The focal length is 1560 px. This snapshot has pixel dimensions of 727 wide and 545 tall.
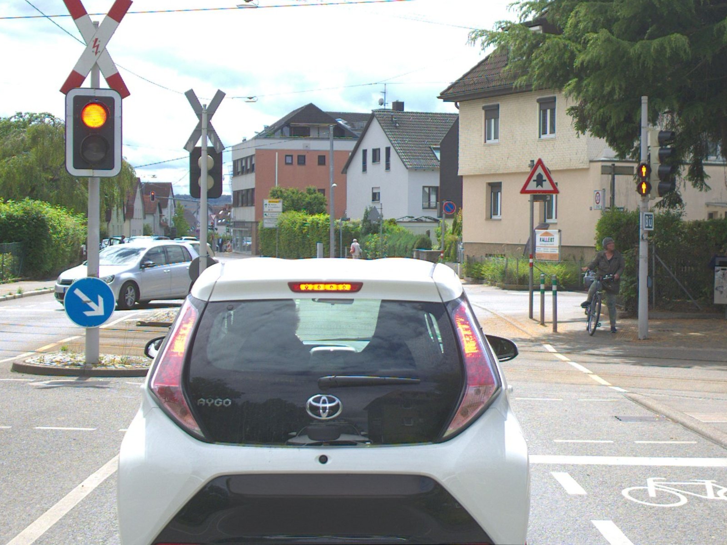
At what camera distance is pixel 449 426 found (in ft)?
19.2

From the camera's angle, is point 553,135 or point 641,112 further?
point 553,135

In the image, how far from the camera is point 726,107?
27938 millimetres

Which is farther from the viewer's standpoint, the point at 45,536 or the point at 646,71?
the point at 646,71

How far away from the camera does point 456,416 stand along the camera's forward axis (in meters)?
5.89

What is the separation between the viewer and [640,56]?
2571 centimetres

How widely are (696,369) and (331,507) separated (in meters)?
16.7

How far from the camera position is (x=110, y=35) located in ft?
59.7

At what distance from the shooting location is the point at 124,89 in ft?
59.8

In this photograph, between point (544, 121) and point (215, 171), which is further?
point (544, 121)

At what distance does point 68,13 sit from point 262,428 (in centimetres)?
1310

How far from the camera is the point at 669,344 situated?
25235mm

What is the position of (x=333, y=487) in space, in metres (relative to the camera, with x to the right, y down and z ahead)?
(-0.11, 0.80, 5.84)

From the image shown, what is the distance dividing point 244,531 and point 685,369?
55.1 ft

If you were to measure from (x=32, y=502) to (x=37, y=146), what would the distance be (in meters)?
68.4

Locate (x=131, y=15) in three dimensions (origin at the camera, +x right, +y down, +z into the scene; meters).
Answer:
(-2.72, -2.99, 18.26)

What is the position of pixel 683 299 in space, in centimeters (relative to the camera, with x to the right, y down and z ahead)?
(603, 52, 2931)

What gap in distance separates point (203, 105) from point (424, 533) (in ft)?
83.2

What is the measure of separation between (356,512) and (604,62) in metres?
21.4

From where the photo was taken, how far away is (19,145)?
75207 millimetres

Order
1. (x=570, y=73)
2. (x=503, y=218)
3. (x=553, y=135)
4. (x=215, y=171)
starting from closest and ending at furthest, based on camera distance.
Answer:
(x=570, y=73) → (x=215, y=171) → (x=553, y=135) → (x=503, y=218)

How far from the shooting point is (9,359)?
20524 mm

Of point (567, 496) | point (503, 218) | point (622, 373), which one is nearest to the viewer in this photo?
point (567, 496)
